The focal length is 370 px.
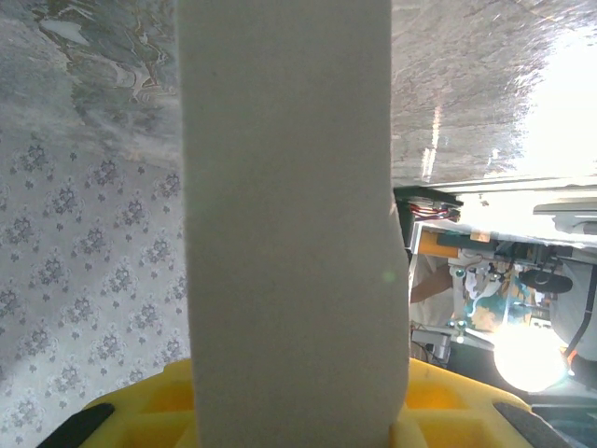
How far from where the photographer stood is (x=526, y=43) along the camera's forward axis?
0.356 feet

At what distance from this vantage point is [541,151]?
0.204 m

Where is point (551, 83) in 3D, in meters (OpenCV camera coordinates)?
(0.090, -0.051, 0.129)

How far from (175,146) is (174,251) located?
1.151 feet

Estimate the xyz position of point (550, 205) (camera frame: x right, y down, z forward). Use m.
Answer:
(0.227, -0.017, 0.326)

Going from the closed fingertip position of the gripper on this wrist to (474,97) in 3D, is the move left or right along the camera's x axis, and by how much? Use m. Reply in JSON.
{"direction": "right", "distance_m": 0.072}

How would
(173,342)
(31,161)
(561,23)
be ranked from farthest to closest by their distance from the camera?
(173,342), (31,161), (561,23)

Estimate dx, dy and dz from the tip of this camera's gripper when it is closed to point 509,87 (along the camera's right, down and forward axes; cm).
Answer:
(7.9, -8.7, 4.4)

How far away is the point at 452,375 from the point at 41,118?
1.491 ft

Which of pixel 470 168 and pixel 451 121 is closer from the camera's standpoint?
pixel 451 121

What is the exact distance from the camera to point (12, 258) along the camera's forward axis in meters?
0.631

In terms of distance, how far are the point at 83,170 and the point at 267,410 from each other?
28.67 inches

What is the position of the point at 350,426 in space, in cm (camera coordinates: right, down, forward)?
(0.8, 3.2, 5.7)

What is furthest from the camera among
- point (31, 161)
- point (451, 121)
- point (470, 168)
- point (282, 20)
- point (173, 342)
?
point (173, 342)

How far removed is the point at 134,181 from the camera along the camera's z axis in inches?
26.99

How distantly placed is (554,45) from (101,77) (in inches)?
8.74

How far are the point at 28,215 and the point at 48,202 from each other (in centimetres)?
4.0

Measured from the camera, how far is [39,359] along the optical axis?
2.135ft

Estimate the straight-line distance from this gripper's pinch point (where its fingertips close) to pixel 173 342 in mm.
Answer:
704

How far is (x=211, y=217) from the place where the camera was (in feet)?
0.179

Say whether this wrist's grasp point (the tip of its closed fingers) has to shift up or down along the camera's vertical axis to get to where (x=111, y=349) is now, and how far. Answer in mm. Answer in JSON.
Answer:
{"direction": "down", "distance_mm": 202}

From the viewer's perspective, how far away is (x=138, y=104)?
25.7cm

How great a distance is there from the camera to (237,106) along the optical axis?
0.054m

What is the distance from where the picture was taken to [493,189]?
0.335 meters

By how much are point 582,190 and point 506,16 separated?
235 millimetres

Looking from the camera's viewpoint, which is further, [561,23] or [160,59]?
[160,59]
